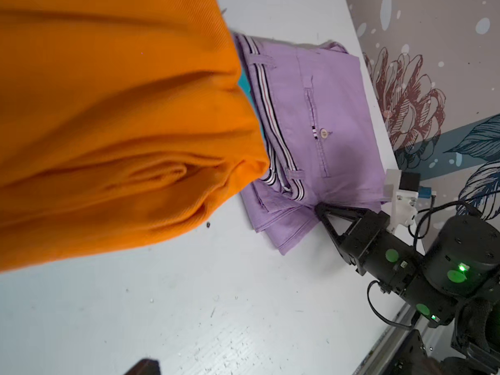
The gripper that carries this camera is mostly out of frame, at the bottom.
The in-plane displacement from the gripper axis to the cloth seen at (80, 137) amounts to 118 millimetres left and 53 millimetres up.
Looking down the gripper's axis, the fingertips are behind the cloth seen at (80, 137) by 95 millimetres.
